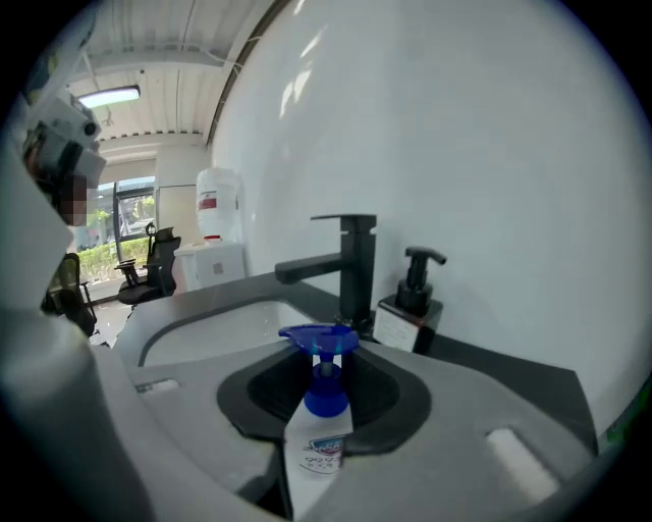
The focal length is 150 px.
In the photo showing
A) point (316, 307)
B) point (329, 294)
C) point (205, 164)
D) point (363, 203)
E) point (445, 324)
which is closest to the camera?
point (445, 324)

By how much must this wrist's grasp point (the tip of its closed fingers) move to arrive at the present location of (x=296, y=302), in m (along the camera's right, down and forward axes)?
(-0.064, 0.039, 0.242)

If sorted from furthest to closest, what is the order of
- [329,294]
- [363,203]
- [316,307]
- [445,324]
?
[329,294] > [316,307] > [363,203] > [445,324]

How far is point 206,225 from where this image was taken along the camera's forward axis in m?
0.768

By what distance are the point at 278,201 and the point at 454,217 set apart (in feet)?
1.673

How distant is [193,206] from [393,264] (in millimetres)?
3347

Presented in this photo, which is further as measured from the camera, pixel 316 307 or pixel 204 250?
pixel 204 250

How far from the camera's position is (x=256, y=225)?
0.701 metres

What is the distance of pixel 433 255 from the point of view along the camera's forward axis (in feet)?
0.500

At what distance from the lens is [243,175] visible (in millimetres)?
760

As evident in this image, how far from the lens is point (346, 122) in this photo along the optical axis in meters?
0.263

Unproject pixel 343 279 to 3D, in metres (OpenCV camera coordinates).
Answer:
(0.026, 0.028, 0.246)

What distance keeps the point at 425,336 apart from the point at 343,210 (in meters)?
0.274

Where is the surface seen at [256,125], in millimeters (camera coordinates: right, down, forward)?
(-356, -685, 578)

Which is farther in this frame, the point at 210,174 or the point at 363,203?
the point at 210,174

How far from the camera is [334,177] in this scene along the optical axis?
0.320 meters

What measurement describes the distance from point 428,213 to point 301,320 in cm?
30.4

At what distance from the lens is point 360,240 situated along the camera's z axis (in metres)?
0.216

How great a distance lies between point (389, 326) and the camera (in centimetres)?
18.5

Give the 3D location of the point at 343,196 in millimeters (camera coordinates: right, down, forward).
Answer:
(35, -142, 313)

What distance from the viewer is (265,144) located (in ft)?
1.740

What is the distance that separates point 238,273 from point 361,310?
894mm

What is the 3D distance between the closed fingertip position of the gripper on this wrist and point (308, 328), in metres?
0.012

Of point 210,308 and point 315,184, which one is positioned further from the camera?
point 315,184

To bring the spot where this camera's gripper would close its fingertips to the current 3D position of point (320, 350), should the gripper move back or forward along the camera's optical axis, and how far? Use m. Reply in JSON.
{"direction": "back", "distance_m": 0.021}

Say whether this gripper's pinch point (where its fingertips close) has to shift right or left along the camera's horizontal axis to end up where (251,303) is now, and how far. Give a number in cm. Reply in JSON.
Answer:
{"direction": "left", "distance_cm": 18.0}

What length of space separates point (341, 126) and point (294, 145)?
7.44 inches
